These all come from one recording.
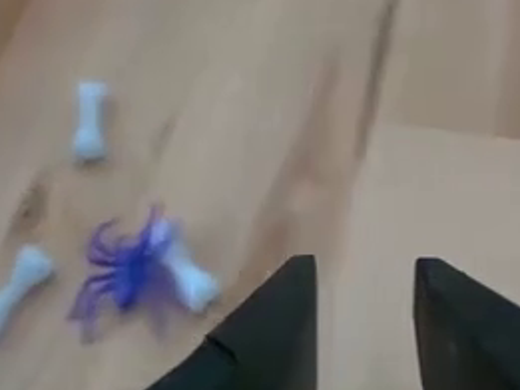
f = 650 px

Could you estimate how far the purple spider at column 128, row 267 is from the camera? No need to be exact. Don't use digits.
One hundred sixty-two millimetres

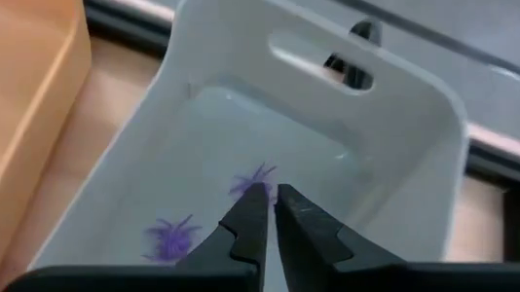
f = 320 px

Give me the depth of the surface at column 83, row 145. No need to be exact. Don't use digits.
One hundred eighty-one millimetres

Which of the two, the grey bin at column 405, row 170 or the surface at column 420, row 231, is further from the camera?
The grey bin at column 405, row 170

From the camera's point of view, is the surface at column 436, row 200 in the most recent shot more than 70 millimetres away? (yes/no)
Yes

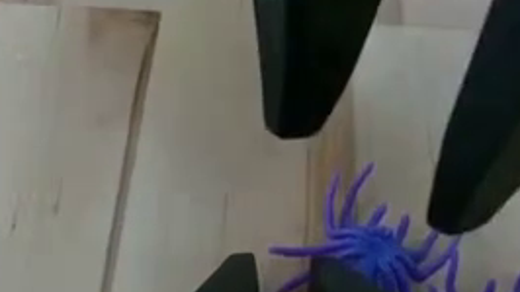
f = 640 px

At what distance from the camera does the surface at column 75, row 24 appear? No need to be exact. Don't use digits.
One hundred forty-four millimetres

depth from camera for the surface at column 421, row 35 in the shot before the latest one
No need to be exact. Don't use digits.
One thousand three hundred forty-six millimetres

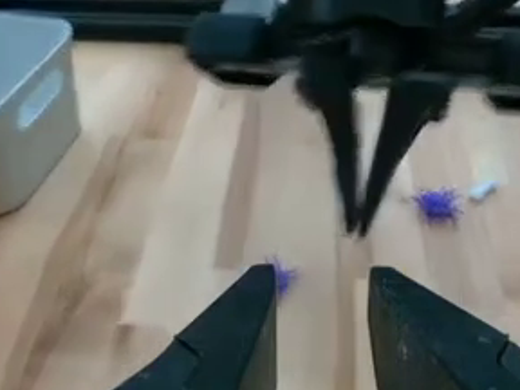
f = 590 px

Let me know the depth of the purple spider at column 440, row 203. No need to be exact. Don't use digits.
Three hundred ninety-two millimetres

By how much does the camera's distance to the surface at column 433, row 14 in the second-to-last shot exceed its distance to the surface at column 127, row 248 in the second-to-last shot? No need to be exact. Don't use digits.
Thirty-nine millimetres

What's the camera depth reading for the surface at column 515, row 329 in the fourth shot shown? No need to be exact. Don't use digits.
Three hundred twenty-two millimetres

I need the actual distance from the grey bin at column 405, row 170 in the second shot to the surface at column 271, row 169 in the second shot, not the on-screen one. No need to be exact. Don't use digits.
Seventy-five millimetres

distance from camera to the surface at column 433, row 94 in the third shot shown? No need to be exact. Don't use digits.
One hundred thirty-eight millimetres

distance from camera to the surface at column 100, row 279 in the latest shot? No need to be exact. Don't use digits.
Three hundred fifty-four millimetres

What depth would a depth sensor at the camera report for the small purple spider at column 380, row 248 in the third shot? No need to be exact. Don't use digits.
One hundred fourteen millimetres

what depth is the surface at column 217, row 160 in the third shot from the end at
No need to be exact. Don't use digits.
One hundred ninety-two millimetres

